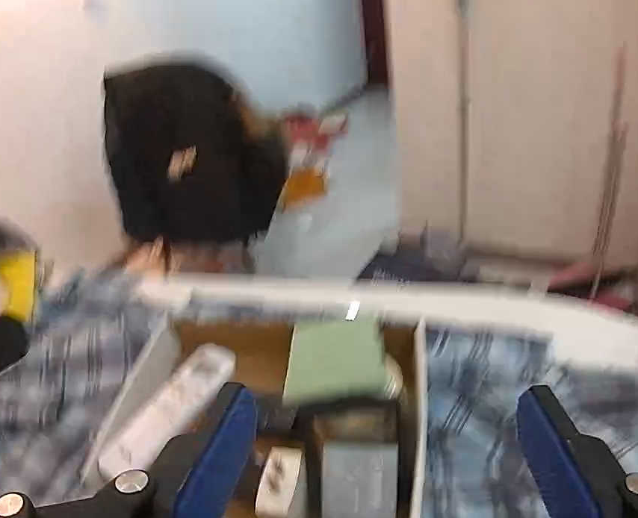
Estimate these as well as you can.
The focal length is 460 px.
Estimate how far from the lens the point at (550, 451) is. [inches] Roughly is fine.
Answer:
3 inches
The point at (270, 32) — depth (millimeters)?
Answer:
2832 millimeters
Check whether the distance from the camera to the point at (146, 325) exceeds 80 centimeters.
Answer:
no
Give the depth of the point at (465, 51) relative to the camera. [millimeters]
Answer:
1319 millimeters
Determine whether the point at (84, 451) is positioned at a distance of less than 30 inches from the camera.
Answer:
yes
